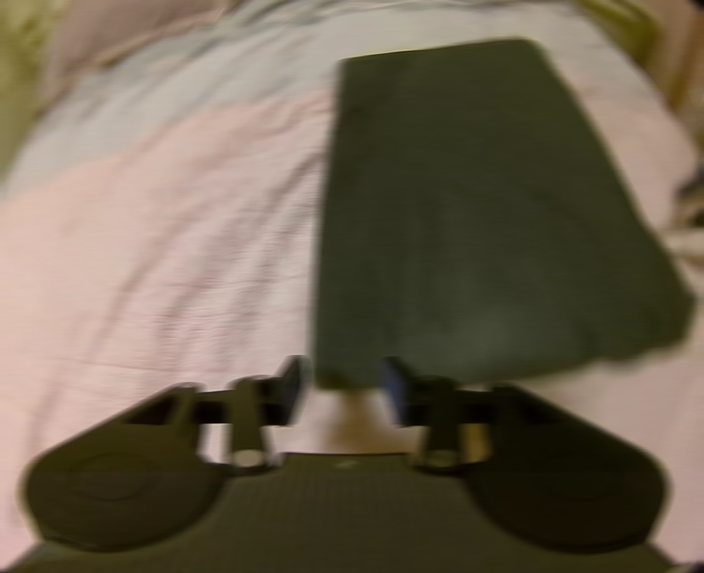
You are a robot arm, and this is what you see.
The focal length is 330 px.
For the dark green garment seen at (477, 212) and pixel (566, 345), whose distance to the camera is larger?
dark green garment seen at (477, 212)
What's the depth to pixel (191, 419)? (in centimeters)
7.7
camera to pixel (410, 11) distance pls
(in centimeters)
38.8
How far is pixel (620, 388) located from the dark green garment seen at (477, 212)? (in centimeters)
16.0
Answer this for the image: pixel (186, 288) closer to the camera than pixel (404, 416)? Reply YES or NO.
NO.
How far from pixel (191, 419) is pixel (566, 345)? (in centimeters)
19.3
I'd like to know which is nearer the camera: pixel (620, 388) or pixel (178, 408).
pixel (178, 408)
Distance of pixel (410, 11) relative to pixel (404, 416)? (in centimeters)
56.5
